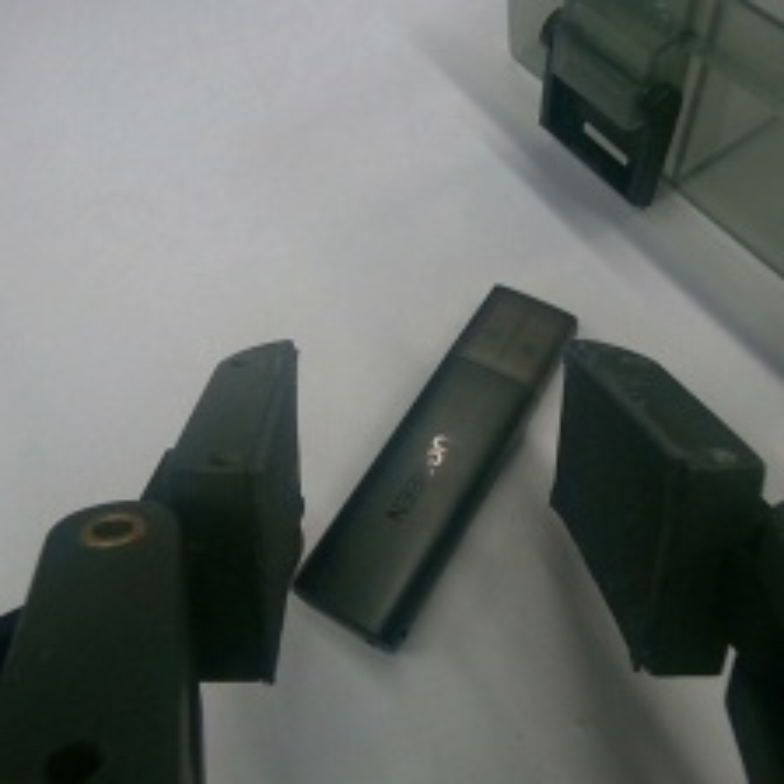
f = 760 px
Roughly how long would you say the black USB stick is? Measure in cm. Roughly is fine.
approximately 6 centimetres
